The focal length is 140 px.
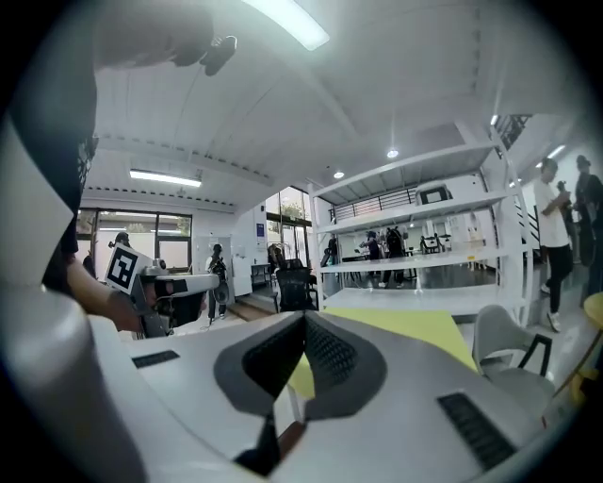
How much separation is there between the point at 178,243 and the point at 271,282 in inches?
122.31

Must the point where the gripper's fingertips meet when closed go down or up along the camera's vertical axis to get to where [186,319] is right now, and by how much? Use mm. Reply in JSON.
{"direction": "down", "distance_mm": 83}

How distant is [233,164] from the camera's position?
90.40 inches

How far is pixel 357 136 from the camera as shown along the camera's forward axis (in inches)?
65.68

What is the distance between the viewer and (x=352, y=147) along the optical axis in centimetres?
187.6

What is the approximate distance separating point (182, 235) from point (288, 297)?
355.8 centimetres

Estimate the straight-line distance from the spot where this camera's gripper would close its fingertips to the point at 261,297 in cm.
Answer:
372.2

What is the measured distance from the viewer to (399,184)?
1393 millimetres

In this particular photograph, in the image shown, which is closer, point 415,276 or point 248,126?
point 248,126

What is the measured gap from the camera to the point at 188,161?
172.6cm

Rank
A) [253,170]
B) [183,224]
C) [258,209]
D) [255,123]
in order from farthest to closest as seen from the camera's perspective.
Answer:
1. [258,209]
2. [183,224]
3. [253,170]
4. [255,123]

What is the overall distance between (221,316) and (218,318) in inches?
3.50

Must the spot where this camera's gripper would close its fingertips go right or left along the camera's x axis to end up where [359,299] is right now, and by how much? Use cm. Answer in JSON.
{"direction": "right", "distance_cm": 60.1}

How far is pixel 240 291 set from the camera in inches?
139.38

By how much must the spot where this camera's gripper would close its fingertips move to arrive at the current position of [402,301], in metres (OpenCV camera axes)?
(0.954, 0.525, 1.043)

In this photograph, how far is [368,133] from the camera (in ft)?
5.486

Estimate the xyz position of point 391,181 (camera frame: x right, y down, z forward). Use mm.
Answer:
(948, -645, 1340)

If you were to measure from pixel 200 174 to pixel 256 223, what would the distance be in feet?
8.705

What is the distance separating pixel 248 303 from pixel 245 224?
2.616 meters

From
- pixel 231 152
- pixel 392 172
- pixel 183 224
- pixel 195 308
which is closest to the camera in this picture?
pixel 195 308

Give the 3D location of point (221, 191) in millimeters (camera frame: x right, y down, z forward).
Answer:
(-2077, -1267, 3214)

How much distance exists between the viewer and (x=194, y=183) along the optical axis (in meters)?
1.974

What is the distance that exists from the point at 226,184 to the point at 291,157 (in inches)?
67.27

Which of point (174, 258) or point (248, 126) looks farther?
point (174, 258)

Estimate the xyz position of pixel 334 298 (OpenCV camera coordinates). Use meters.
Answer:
(0.354, 0.658, 1.549)

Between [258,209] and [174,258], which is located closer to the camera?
[174,258]

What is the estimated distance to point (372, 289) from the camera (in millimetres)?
1688
